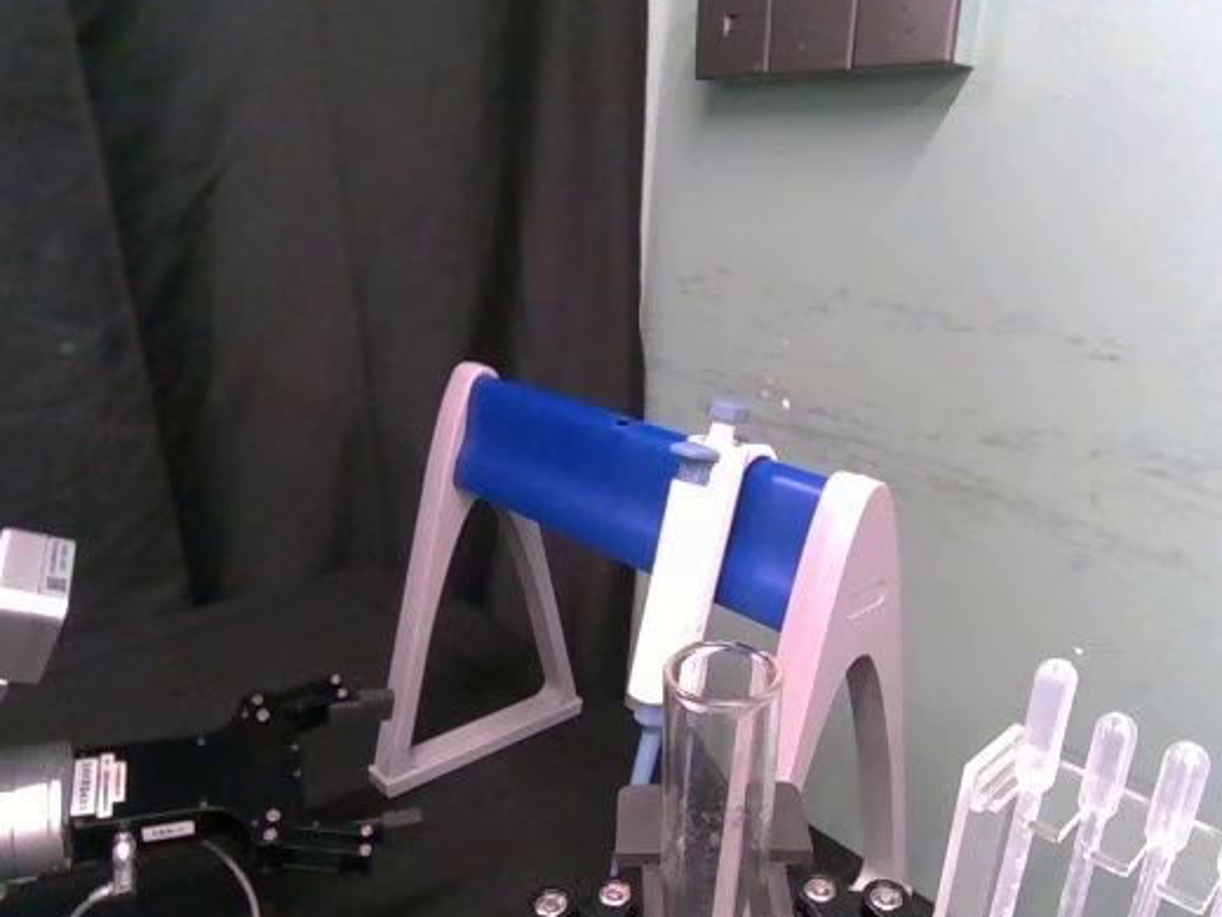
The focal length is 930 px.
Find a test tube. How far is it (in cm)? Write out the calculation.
Location: (720, 683)
Edge pixels: (664, 822), (770, 823)
Size in the image = sqrt((770 - 664)^2 + (823 - 822)^2) = 106 px
Actual size: about 1.6 cm
Depth = focal length * actual size / size in the image = 930 * 1.6 / 106 = 14.0 cm
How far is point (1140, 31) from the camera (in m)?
0.61
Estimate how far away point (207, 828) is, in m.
0.43
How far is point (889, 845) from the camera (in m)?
0.50
